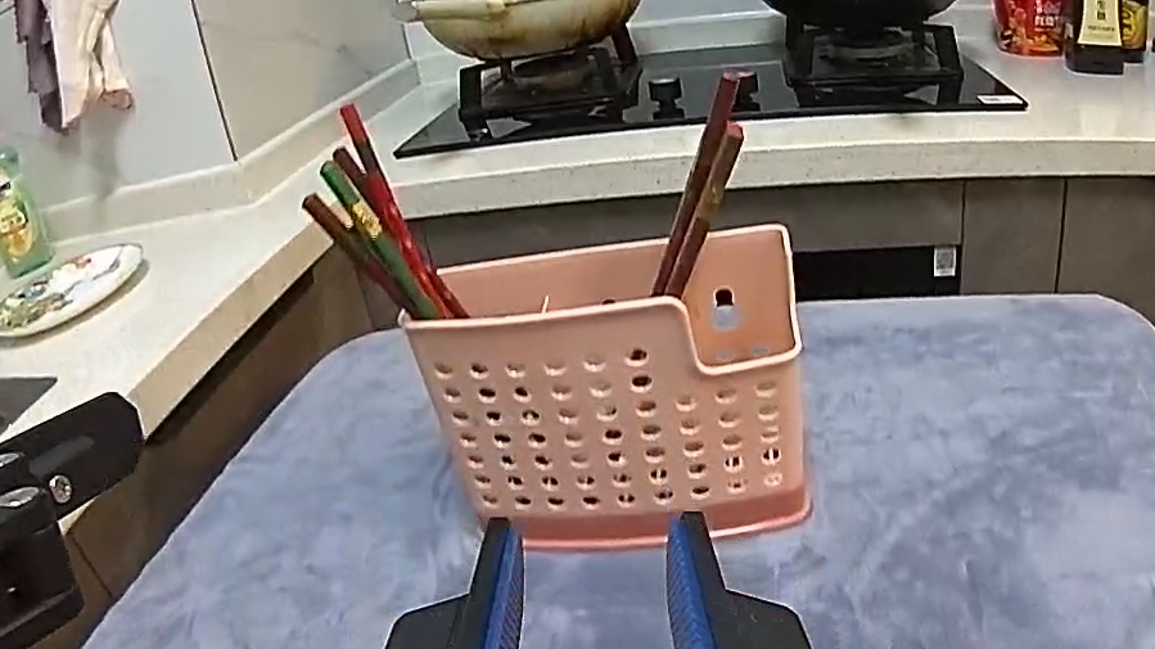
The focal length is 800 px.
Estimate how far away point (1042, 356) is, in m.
0.487
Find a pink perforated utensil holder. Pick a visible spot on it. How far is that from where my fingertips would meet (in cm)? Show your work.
Where the fingertips would meet: at (599, 566), depth ≈ 12.9 cm
Pink perforated utensil holder: at (598, 408), depth ≈ 37.6 cm
Ahead = object depth − fingertip depth = 37.6 − 12.9 = 24.7 cm
Right of the fingertips ≈ 0.1 cm
Down from the fingertips ≈ -0.8 cm
Distance = √(ahead² + right² + down²) = √(24.7² + 0.1² + (-0.8)²) = 24.7 cm
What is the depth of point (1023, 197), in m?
0.750
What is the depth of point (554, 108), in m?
1.005
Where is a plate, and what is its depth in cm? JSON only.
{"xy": [76, 287], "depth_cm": 73.0}
